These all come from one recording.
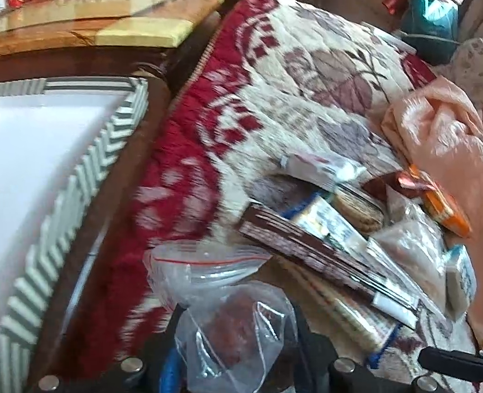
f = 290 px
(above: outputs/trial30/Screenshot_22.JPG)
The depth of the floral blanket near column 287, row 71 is 45.0 cm.
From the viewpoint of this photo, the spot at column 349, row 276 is 16.1 cm away.
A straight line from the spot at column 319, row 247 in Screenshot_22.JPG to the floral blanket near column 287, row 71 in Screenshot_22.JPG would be 37.4 cm long.
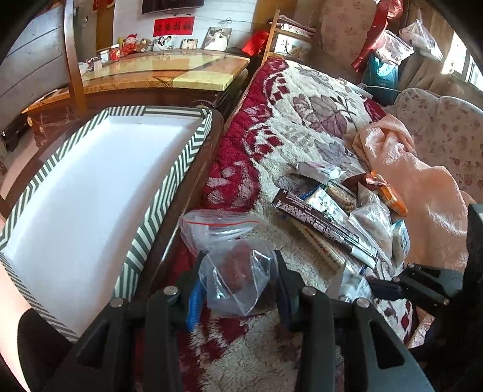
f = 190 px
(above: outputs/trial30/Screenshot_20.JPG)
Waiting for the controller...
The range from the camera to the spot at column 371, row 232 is 17.6 cm.
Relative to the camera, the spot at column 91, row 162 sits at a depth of 20.8 cm.
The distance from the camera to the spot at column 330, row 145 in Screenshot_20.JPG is 36.4 cm.
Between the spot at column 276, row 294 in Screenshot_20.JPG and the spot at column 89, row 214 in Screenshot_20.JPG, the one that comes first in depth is the spot at column 276, row 294 in Screenshot_20.JPG.
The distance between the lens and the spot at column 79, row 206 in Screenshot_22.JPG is 16.5 cm.
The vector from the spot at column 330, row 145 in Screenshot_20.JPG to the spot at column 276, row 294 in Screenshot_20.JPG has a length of 38.0 cm.
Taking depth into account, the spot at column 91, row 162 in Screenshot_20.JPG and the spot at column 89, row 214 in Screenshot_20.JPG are 10.1 cm apart.
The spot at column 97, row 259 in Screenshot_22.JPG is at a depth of 16.9 cm.
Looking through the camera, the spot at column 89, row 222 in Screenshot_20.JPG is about 15.5 cm away.
